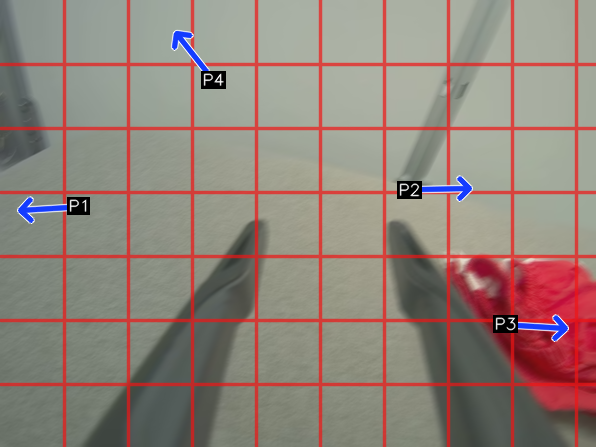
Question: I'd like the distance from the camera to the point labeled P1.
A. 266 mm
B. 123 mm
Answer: A

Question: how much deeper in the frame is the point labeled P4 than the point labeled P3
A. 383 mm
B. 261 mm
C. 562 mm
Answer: A

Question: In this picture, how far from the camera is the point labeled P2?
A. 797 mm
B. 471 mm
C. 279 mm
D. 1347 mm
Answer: A

